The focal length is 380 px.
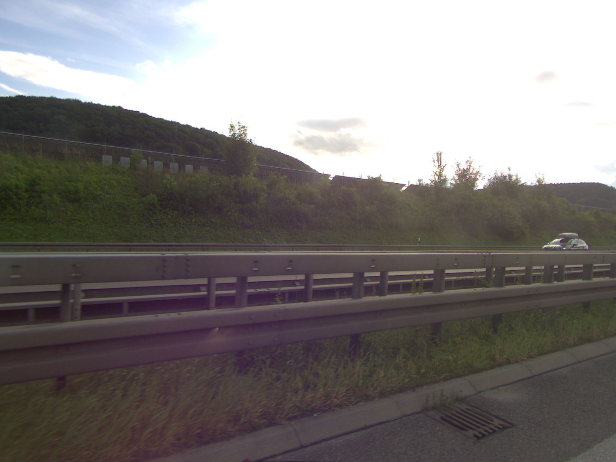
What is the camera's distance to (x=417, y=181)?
46.7 metres

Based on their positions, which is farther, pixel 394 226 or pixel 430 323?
pixel 394 226

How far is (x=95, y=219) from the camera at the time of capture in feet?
75.4

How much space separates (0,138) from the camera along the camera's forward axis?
26.3 m

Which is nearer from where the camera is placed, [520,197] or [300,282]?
[300,282]

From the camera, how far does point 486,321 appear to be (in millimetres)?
5442

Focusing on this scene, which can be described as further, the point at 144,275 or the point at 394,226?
the point at 394,226

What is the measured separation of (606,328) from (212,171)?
30.0 m

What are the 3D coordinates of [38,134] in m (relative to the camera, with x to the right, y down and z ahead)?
(-19.63, -6.76, 26.96)

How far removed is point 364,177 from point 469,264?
120 feet

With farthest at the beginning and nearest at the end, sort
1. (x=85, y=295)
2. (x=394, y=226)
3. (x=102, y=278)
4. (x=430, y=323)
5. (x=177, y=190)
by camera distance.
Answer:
(x=394, y=226)
(x=177, y=190)
(x=430, y=323)
(x=85, y=295)
(x=102, y=278)

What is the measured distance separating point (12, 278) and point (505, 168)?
6328 centimetres

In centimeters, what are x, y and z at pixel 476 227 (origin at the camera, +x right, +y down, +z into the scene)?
(1889, -35, 4322)

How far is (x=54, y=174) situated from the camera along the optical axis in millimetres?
24398

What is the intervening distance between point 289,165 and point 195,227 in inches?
542

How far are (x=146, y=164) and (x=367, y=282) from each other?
25966mm

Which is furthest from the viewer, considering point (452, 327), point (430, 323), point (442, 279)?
point (442, 279)

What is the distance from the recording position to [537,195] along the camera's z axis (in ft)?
195

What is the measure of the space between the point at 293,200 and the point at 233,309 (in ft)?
99.7

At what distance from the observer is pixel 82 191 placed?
23660 millimetres

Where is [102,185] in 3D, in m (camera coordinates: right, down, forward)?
(-13.87, -2.94, 25.13)

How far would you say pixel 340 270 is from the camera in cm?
383

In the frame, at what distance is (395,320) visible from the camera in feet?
12.6
